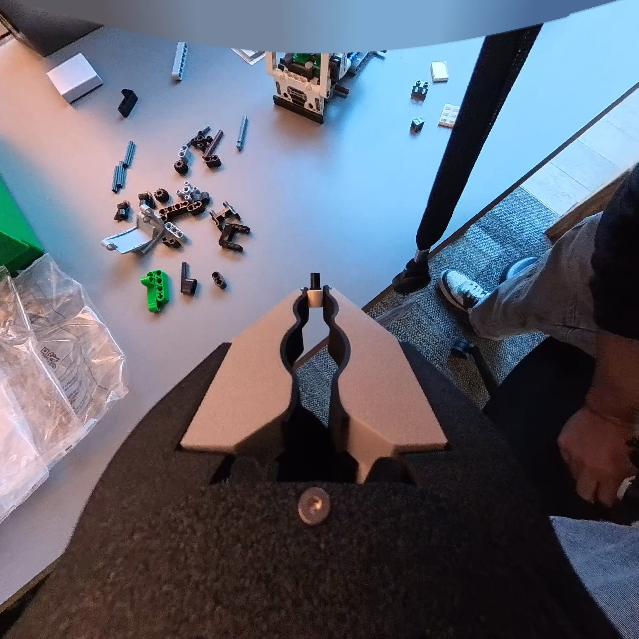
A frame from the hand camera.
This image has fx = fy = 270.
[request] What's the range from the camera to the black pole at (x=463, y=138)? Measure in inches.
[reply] 4.4 inches
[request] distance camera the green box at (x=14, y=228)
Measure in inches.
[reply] 9.8 inches
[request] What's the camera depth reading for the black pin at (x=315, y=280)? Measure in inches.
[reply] 5.6 inches
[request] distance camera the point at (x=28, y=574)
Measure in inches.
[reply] 8.0 inches
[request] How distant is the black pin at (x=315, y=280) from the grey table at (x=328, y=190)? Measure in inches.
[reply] 6.6 inches
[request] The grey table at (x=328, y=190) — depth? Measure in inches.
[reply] 10.6 inches
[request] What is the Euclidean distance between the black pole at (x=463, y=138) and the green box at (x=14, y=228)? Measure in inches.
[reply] 14.5 inches
